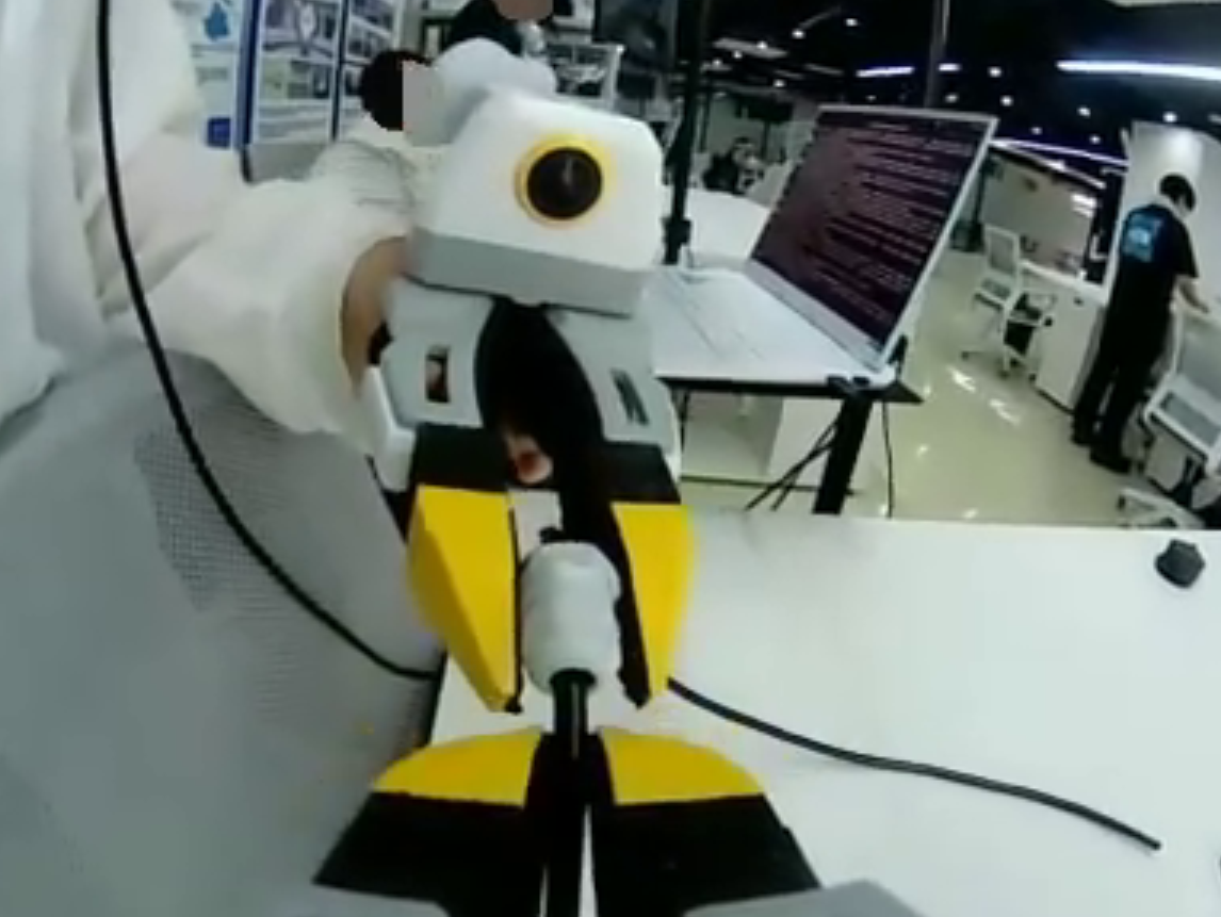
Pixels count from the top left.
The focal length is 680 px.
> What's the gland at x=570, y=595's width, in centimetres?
1.8 cm
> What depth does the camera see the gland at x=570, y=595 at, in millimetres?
132 mm
